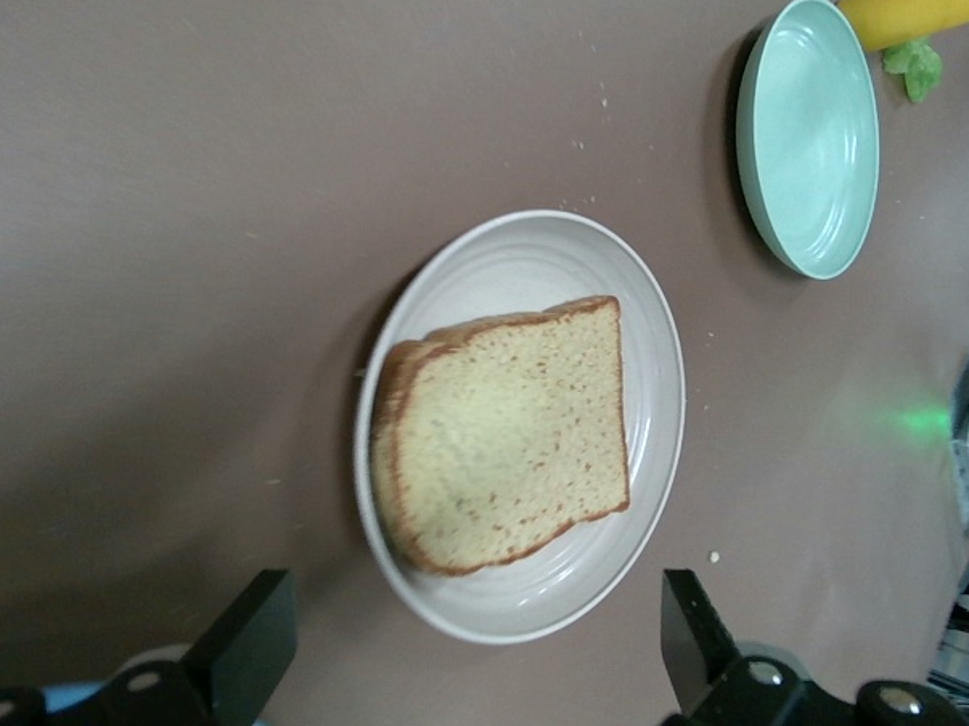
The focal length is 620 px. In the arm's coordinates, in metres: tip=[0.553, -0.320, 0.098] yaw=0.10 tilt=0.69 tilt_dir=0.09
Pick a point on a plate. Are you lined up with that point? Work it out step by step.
Plate: pixel (529, 252)
Spot straight below the gripper: (321, 487)
Offset right in the image ≈ 0.101 m
Offset up in the image ≈ 0.093 m
Image right, in the arm's axes = (cos(yaw), sin(yaw)) = (cos(0.10), sin(0.10)) = (0.995, 0.100)
Image up, in the arm's axes = (-sin(yaw), cos(yaw)) = (-0.100, 0.995)
Move = offset right × image right + offset up × image up = 0.101 × (0.995, 0.100) + 0.093 × (-0.100, 0.995) = (0.091, 0.103) m
Target = tip + move = (0.553, -0.320) + (0.091, 0.103) = (0.644, -0.217) m
Length of the move = √(0.091² + 0.103²) = 0.137 m
Lined up (within 0.02 m)? 0.137 ≥ 0.02, so no
